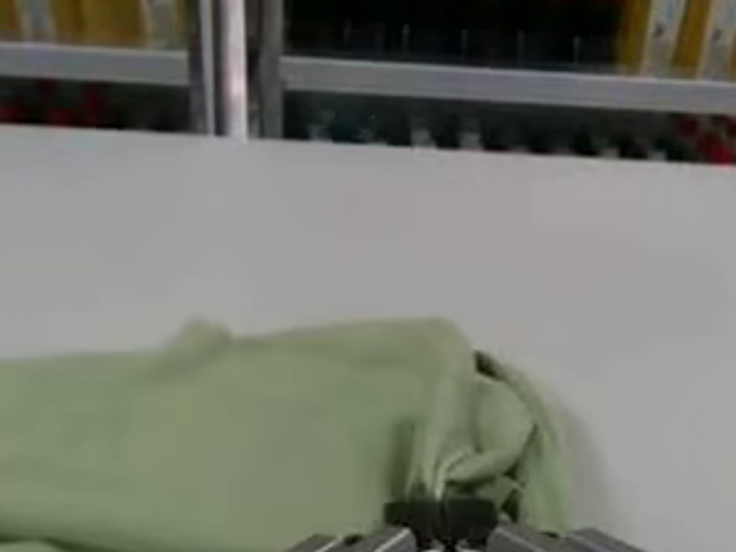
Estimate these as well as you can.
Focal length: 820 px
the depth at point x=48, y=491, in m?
0.246m.

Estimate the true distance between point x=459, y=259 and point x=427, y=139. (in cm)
82.8cm.

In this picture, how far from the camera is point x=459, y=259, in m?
0.404m.

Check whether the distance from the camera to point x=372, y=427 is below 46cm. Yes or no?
Yes.

